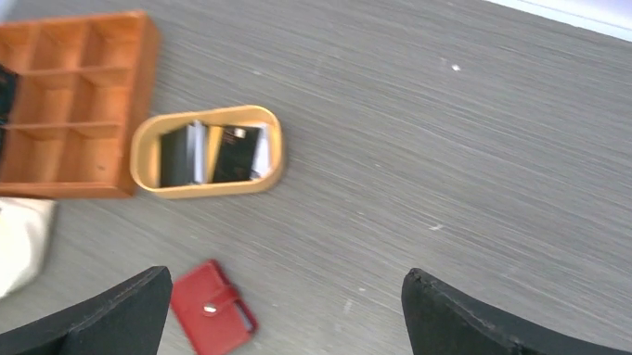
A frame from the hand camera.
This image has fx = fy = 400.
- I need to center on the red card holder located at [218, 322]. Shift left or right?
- Left.
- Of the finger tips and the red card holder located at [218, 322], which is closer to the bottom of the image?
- The red card holder located at [218, 322].
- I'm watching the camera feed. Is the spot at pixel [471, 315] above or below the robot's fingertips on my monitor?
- Below.
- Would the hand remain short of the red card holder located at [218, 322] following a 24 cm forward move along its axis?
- No.
